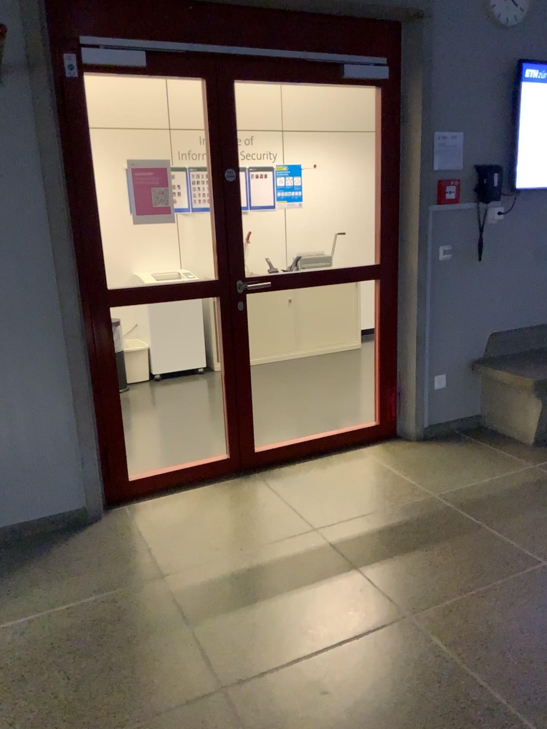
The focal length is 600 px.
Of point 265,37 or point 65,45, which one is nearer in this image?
point 65,45

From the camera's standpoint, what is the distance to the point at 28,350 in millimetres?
2686

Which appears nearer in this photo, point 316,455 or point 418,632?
point 418,632

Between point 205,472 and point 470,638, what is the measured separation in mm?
1680

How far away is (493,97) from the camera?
3512mm

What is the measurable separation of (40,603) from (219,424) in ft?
6.65

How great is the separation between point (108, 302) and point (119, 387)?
0.48 m

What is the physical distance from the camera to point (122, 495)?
3.10 m

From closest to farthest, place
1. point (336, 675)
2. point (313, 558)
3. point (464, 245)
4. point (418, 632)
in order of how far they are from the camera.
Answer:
point (336, 675) → point (418, 632) → point (313, 558) → point (464, 245)

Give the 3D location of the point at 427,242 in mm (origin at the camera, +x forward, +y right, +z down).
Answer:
(3535, 908, -670)

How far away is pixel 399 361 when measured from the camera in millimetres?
3688

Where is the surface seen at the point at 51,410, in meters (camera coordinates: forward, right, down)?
(2.79, -1.02, 0.25)

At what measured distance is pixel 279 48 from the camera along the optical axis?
2992 mm

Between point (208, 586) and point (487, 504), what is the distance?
4.66 feet

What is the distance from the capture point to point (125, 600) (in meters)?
2.31

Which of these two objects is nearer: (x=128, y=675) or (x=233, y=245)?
(x=128, y=675)

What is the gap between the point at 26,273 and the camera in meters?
2.62

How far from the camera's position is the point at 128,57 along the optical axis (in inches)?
106

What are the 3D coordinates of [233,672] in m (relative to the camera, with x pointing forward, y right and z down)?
(1.94, -0.12, 1.01)

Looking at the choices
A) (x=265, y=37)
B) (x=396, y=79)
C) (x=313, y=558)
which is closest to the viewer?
(x=313, y=558)

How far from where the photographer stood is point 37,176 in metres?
2.58

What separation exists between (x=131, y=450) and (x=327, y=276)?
1613 mm

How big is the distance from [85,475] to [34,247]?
43.5 inches
